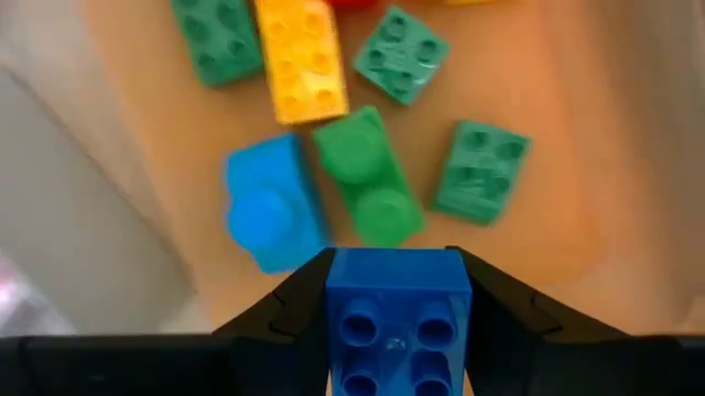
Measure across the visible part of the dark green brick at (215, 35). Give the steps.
True size ≈ 3.0 cm
Endpoints: (188, 45), (251, 24)
Apparent size = √((251 − 188)² + (45 − 24)²) = 66 px
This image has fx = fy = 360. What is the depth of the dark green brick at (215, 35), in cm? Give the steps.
Depth = focal length × true size / apparent size = 360 × 3.0 / 66 = 16.4 cm
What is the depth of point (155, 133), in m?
0.186
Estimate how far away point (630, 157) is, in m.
0.163
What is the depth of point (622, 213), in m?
0.172
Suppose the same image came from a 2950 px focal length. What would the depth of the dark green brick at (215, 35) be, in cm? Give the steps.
Depth = focal length × true size / apparent size = 2950 × 3.0 / 66 = 134.1 cm
